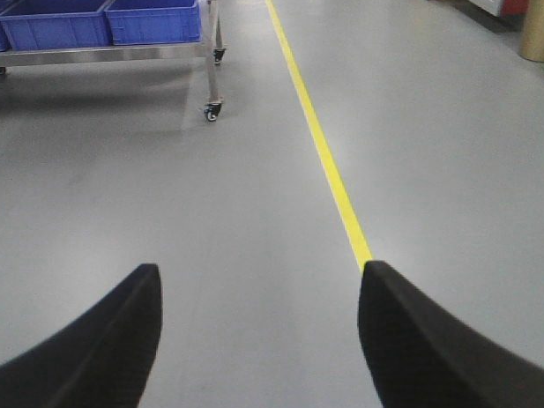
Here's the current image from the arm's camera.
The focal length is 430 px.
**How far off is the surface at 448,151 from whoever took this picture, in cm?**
Estimated at 194.1 cm.

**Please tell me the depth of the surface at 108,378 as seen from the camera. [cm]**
The depth is 8.1 cm.

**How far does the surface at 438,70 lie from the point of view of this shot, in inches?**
102.3 in, roughly.

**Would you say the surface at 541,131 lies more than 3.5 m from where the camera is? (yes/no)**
No.

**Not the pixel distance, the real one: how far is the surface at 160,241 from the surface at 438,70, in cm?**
Roughly 197.7 cm.

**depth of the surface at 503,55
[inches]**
Approximately 107.2 in.

